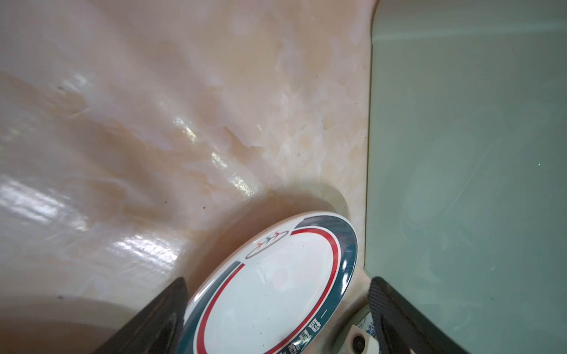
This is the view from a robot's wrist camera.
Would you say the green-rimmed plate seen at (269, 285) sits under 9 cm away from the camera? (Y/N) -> N
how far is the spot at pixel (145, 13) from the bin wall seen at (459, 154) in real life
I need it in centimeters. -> 17.0 cm
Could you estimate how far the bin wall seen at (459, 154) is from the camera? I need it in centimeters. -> 11.8 cm
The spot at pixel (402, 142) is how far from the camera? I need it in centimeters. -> 14.8 cm
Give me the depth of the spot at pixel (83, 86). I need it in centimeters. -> 7.3 cm
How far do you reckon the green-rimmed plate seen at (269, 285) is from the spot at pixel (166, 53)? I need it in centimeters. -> 16.7 cm
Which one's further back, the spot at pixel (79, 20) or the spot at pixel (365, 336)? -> the spot at pixel (365, 336)
